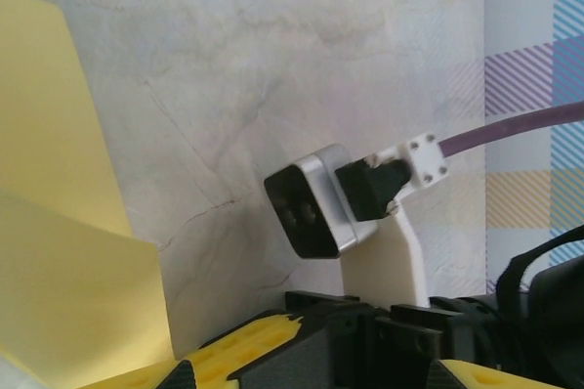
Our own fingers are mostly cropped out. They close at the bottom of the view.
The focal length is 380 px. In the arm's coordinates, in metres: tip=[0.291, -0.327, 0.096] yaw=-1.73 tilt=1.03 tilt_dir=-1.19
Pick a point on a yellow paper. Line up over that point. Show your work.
Yellow paper: at (83, 318)
Going straight down, the gripper lands at: (136, 335)
Gap right in the image ~ -0.018 m
Gap up in the image ~ 0.009 m
Image right, in the arm's axes = (cos(yaw), sin(yaw)) = (cos(-1.73), sin(-1.73)) = (-0.159, -0.987)
Image up, in the arm's axes = (-sin(yaw), cos(yaw)) = (0.987, -0.159)
Move = gap right * image right + gap up * image up = -0.018 * (-0.159, -0.987) + 0.009 * (0.987, -0.159) = (0.012, 0.016) m
New position = tip + move = (0.291, -0.327) + (0.012, 0.016) = (0.303, -0.311) m
Distance to move = sqrt(0.012**2 + 0.016**2) = 0.02000 m
Lined up to begin with (within 0.02 m)? 0.02000 >= 0.02, so no
